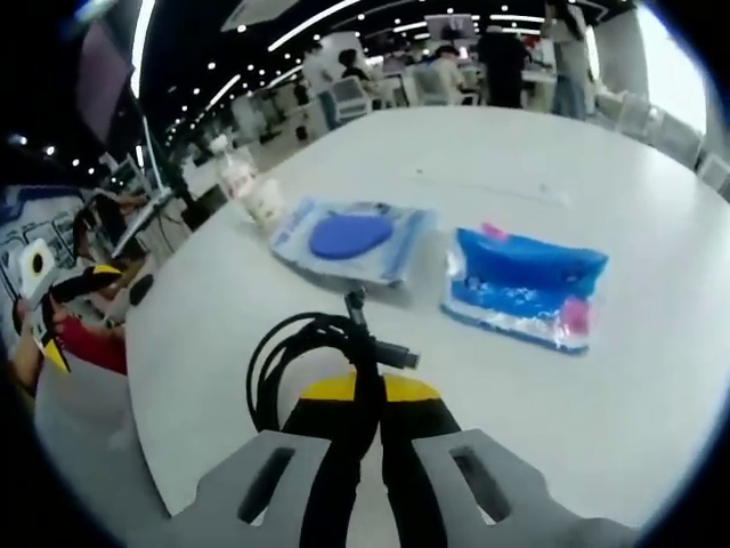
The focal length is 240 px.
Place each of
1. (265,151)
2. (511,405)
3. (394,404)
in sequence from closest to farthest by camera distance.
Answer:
1. (394,404)
2. (511,405)
3. (265,151)

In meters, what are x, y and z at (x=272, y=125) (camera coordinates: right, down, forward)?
(-2.140, -3.143, 4.287)

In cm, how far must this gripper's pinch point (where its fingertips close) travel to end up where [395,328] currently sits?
6.3

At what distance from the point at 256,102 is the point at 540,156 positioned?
5.588 m

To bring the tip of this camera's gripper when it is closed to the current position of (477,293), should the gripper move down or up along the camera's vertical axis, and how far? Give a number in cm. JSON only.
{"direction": "up", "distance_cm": 3.6}

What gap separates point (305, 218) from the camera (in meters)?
0.326

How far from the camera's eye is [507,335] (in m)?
0.155

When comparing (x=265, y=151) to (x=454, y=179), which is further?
(x=265, y=151)

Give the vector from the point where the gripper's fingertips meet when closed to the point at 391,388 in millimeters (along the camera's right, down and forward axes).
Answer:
(-2, -5, -35)

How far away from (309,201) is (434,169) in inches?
7.97

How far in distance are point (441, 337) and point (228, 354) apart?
212mm

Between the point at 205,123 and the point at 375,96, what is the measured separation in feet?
13.048

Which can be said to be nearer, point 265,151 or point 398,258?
point 398,258

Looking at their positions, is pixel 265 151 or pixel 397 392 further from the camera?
pixel 265 151

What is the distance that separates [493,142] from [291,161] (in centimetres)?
54.9

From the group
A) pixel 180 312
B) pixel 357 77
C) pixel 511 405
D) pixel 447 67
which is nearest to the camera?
pixel 511 405

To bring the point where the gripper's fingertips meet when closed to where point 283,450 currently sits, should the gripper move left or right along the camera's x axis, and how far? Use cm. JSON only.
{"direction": "left", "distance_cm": 3.6}

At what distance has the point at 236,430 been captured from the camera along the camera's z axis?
152 millimetres

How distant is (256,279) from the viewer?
289mm

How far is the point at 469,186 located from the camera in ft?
0.982

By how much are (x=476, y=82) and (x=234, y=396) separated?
283.0 cm

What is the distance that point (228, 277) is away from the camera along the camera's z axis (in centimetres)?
31.3

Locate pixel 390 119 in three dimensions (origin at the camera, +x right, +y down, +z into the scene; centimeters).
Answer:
(6.9, -50.8, 70.7)

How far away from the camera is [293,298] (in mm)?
245

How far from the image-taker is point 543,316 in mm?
147

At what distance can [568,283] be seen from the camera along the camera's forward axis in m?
0.142

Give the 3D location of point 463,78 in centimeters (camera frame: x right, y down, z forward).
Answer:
(91.3, -186.7, 168.5)
